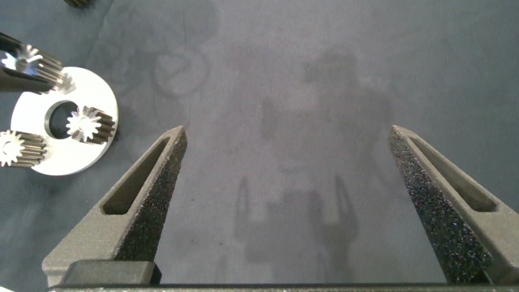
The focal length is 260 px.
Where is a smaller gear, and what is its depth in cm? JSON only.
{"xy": [91, 124], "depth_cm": 29.2}
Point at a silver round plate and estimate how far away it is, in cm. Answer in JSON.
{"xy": [70, 155], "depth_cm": 31.6}
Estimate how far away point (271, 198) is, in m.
0.293
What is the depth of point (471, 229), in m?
0.073
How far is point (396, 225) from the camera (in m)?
0.276
